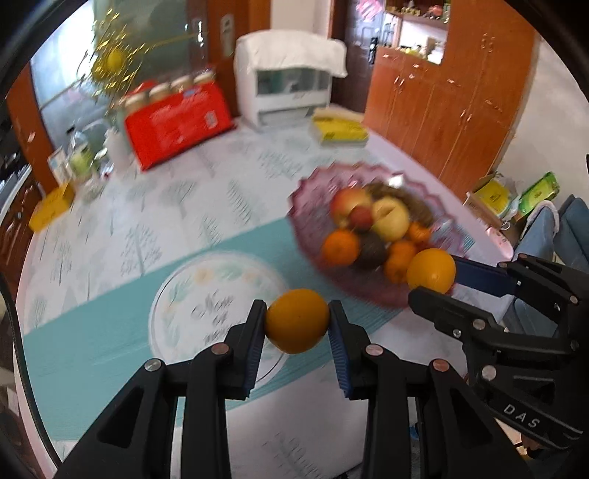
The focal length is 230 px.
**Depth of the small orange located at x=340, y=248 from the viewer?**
25.7 cm

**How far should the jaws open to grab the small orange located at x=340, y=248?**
4.7 cm

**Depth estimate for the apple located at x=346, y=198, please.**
30.4 cm

